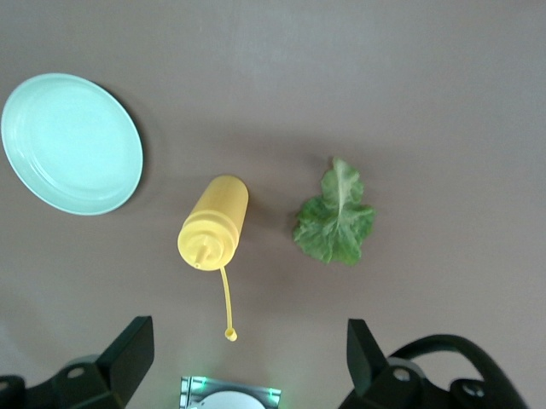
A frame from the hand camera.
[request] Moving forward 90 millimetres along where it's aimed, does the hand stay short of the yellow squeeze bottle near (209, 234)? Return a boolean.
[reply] true
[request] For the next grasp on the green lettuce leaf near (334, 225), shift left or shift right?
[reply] right
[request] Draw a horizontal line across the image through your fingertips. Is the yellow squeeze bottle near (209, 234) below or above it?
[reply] above
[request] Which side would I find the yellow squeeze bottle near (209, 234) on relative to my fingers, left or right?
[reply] left
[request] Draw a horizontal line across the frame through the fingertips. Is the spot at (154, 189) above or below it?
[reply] above
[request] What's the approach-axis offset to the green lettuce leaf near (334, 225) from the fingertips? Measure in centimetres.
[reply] 33.0 centimetres
